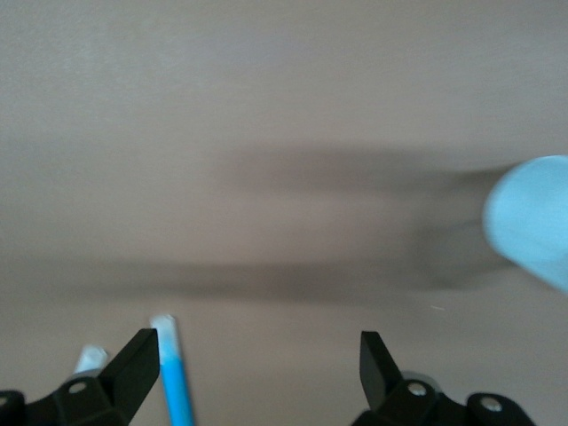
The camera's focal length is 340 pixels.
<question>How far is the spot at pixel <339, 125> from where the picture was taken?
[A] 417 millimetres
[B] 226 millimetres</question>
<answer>[B]</answer>
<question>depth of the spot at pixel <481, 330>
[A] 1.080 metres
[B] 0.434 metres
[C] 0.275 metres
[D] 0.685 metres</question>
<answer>[C]</answer>
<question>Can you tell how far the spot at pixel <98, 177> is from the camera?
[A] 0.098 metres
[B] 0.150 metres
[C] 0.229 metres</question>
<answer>[C]</answer>
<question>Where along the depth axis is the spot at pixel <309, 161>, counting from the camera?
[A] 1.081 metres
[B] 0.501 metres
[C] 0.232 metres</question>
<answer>[C]</answer>
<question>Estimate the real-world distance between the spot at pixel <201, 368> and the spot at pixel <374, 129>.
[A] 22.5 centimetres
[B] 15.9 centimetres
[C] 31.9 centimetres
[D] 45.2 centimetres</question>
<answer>[A]</answer>
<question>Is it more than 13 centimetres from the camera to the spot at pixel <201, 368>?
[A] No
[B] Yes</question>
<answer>[B]</answer>
